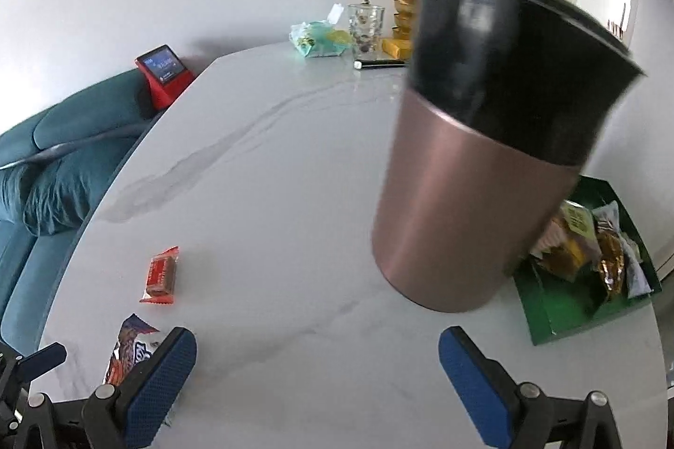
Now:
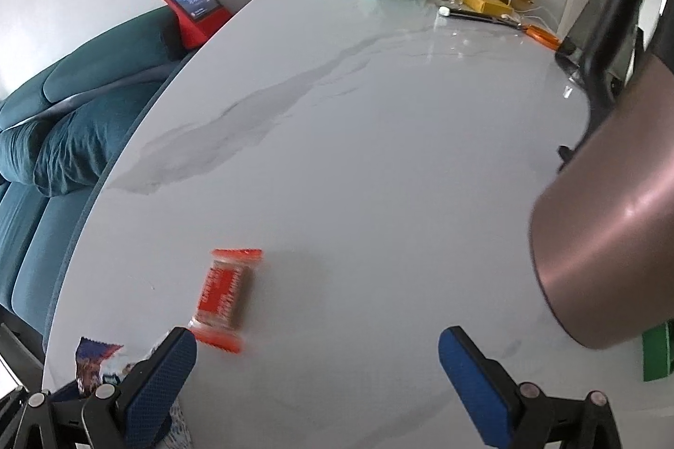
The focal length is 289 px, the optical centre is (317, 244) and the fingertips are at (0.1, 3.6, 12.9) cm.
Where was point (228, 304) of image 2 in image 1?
[163, 276]
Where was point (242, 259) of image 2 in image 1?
[168, 254]
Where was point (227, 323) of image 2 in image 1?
[163, 287]
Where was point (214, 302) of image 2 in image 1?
[155, 278]
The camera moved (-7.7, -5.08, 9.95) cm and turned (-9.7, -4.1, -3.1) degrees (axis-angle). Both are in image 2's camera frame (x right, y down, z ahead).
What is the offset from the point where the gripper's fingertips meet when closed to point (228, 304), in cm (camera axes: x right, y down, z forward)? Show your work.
Same point in image 1: (163, 276)
Lens distortion: significant, but it mostly cancels in the depth
Without the rotation = (163, 276) rotated by (9.7, 4.1, 3.1) degrees = (189, 219)
Disparity in y = 219 - 304 = -85 px
Pixels from centre = 219 - 244 = -25 px
Depth = (focal length · move down - pixels from centre · move ahead) / disparity = (289 · (-5.08) - (-25) · 9.95) / (-85) = (-1468.12 - (-248.75)) / (-85) = -1219.37 / (-85) = 14.3 cm
Right of the camera ≈ -4.6 cm
Down from the camera ≈ 3.1 cm
From the fingertips = (right, down, depth) - fingertips = (-4.6, 3.1, 14.3) - (0.1, 3.6, 12.9) = (-4.7, -0.5, 1.4) cm
Between the fingers? no
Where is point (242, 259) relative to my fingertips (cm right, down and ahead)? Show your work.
Same point in image 1: (168, 254)
Lens distortion: significant, but it mostly cancels in the depth
Without the rotation = (168, 254) rotated by (9.7, 4.1, 3.1) degrees = (193, 198)
Disparity in y = 198 - 259 = -61 px
Pixels from centre = 198 - 244 = -46 px
Depth = (focal length · move down - pixels from centre · move ahead) / disparity = (289 · (-5.08) - (-46) · 9.95) / (-61) = (-1468.12 - (-457.7)) / (-61) = -1010.42 / (-61) = 16.6 cm
Right of the camera = (x - centre x) · depth / focal length = (242 - 317) · 16.6 / 289 = -4.3 cm
Down from the camera = (y - centre y) · depth / focal length = (259 - 244) · 16.6 / 289 = 0.9 cm
From the fingertips = (right, down, depth) - fingertips = (-4.3, 0.9, 16.6) - (0.1, 3.6, 12.9) = (-4.4, -2.7, 3.7) cm
Between the fingers? no
